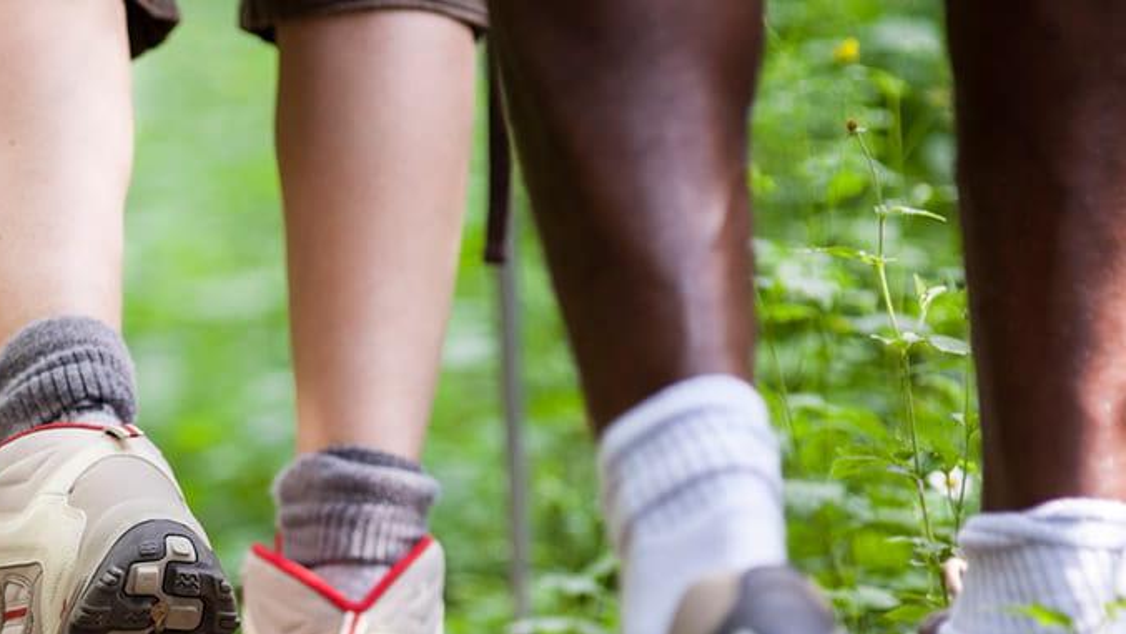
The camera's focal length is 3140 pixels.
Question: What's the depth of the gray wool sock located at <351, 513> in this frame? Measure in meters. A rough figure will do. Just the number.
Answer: 1.7

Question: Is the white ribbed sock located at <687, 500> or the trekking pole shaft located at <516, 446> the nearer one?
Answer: white ribbed sock

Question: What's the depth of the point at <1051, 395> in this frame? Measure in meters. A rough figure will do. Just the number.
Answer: 1.3

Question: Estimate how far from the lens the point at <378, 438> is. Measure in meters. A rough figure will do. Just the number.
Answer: 1.7

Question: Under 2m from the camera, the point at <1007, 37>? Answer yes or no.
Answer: Yes.

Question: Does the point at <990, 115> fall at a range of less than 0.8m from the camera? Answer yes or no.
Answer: No.

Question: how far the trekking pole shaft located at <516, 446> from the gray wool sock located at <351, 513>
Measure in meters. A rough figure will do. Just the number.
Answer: 0.6

